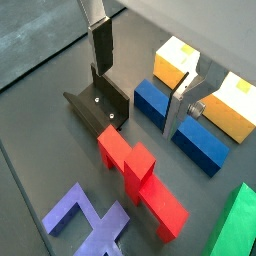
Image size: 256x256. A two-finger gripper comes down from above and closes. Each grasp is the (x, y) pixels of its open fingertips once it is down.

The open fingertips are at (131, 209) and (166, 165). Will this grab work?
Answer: Yes

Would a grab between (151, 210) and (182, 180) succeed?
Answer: No

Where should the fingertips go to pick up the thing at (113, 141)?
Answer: [[117, 173], [158, 166]]

